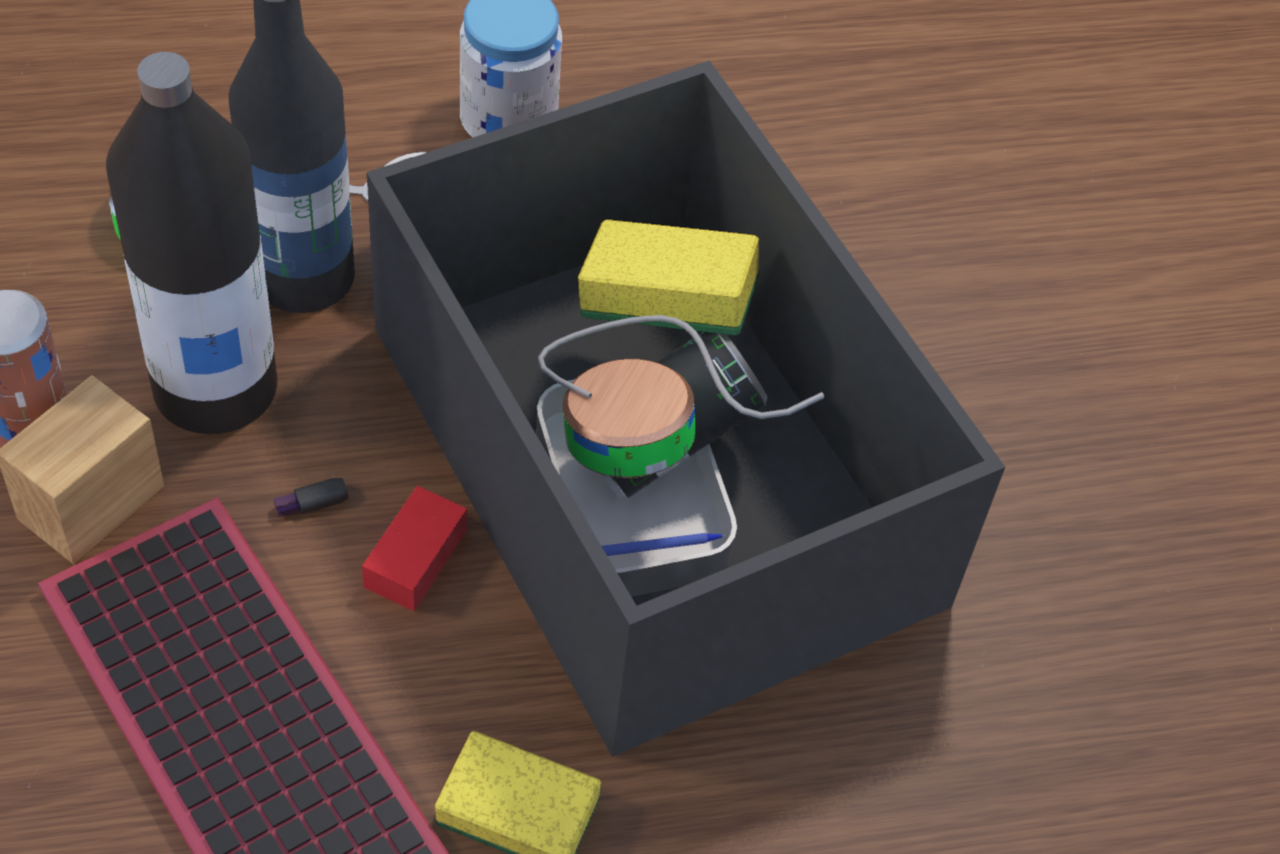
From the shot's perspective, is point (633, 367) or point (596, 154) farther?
point (596, 154)

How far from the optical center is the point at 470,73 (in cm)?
156.2

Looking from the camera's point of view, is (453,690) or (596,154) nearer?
(453,690)

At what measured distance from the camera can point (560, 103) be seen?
1651 millimetres

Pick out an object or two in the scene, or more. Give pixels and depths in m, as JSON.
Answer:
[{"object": "jar", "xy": [508, 63], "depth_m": 1.540}]

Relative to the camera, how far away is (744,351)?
1516mm

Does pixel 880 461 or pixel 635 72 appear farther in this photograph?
pixel 635 72

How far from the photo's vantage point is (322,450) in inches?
56.82

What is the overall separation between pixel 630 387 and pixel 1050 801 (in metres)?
0.379

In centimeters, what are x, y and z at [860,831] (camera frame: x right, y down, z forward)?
(13.9, 25.5, 130.5)

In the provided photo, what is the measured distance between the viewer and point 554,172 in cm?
145.0

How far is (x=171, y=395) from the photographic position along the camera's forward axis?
1.416 metres

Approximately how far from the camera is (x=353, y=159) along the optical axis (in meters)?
1.602

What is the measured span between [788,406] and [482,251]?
9.70 inches

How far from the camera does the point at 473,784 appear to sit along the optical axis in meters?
1.275

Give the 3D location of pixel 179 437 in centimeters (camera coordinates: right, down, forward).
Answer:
(-32.1, 0.7, 144.1)

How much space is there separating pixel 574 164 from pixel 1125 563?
47.5cm

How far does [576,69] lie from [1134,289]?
0.477 meters
